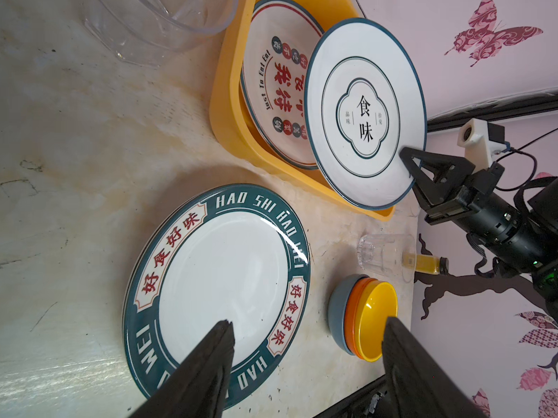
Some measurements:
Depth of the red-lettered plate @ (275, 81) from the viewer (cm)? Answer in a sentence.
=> The camera is 28.9 centimeters from the red-lettered plate @ (275, 81).
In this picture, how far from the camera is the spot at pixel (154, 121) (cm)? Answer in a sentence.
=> The camera is 21.7 centimeters from the spot at pixel (154, 121).
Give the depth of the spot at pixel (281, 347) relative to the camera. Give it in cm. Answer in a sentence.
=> I'd say 28.5 centimeters.
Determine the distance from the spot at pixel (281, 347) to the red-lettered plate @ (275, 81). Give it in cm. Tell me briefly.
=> Around 29.9 centimeters, point to point.
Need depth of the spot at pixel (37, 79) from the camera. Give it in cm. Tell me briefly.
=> Close to 17.1 centimeters.
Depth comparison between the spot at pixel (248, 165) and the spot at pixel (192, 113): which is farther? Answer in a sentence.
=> That's the spot at pixel (248, 165).
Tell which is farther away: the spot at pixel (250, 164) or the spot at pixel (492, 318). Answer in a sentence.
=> The more distant is the spot at pixel (492, 318).
